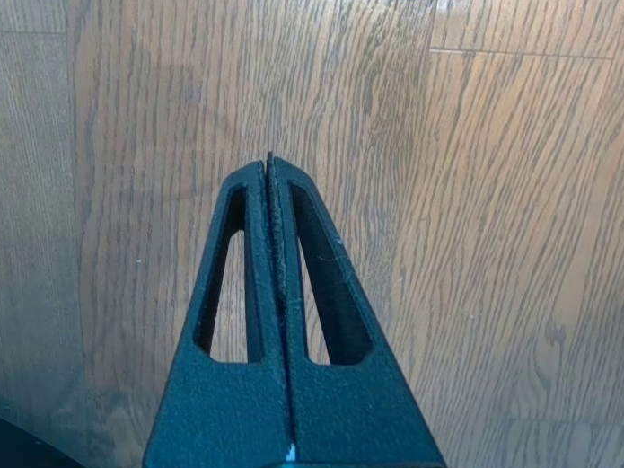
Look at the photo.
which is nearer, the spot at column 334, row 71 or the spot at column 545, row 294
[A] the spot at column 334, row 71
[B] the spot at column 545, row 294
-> A
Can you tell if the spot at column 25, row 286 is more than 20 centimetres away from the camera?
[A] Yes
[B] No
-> A
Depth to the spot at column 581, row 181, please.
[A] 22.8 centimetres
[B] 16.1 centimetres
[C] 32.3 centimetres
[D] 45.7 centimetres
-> D
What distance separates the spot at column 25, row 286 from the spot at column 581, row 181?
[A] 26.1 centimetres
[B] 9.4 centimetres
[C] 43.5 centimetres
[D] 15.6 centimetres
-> C
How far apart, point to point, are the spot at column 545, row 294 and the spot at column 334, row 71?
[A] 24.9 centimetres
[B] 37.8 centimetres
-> A
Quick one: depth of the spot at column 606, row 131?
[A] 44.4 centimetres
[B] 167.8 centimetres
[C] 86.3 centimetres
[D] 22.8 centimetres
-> A
